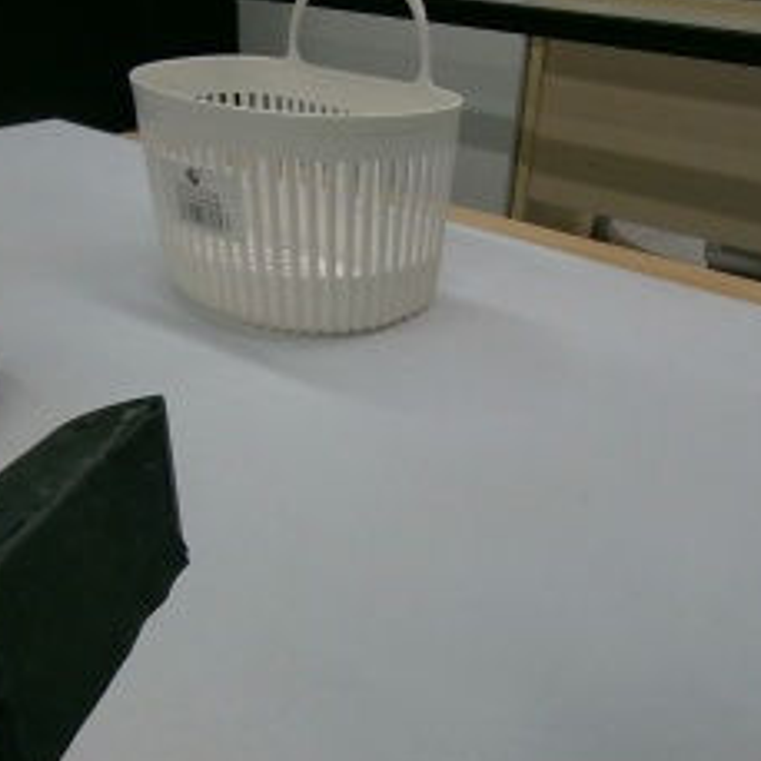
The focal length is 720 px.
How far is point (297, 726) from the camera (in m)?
0.169
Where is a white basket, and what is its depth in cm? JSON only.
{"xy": [297, 151], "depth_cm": 28.5}
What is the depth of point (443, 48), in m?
1.487
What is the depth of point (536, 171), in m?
1.534
